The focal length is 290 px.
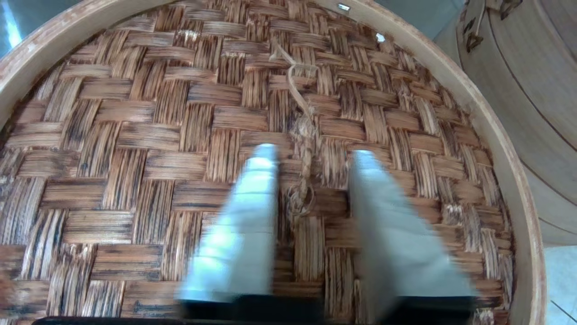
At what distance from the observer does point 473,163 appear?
0.172 metres

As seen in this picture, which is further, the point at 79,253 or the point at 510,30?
the point at 510,30

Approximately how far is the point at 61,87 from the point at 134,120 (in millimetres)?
40

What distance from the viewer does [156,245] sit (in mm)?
120

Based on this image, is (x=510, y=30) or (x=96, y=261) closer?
(x=96, y=261)

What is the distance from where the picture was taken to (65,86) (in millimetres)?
141

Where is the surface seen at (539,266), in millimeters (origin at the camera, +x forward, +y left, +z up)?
(148, -128, -50)

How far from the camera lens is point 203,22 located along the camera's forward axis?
170 millimetres

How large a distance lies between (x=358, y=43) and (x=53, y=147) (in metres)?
0.175

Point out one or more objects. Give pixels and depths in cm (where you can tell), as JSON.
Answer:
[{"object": "lid", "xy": [135, 136], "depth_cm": 13.5}, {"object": "twisted cord handle", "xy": [303, 136]}]

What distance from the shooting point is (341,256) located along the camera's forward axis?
5.23 inches

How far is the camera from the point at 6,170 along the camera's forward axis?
4.74 inches

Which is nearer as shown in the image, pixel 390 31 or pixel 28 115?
pixel 28 115

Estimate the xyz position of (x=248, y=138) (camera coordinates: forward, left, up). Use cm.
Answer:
(14.5, 2.0, 1.4)

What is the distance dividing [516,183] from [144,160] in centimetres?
19.8

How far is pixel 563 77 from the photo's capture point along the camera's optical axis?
0.177 meters

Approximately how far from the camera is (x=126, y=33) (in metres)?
0.159

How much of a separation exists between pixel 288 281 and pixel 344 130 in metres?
0.081
